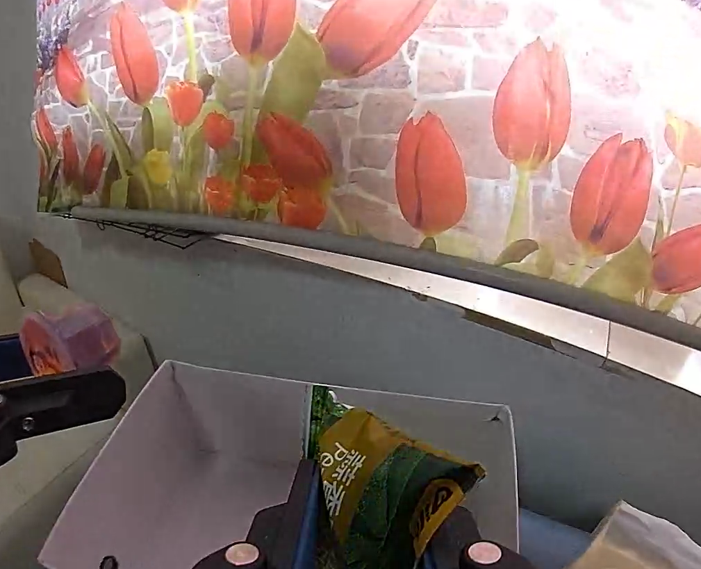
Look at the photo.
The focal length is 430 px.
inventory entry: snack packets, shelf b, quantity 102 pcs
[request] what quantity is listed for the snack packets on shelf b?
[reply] 102 pcs
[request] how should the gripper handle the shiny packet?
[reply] squeeze it gently so the packet doesn't burst or its contents get crushed.
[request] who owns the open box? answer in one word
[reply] unknown
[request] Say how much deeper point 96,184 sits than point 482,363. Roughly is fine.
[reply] 6 inches
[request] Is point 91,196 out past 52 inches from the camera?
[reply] No
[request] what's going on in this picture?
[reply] a gripper is holding a green and yellow packet at an open, pale box, with a tulip-print covering on the wall behind.
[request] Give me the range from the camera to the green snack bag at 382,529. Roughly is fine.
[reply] 3 inches
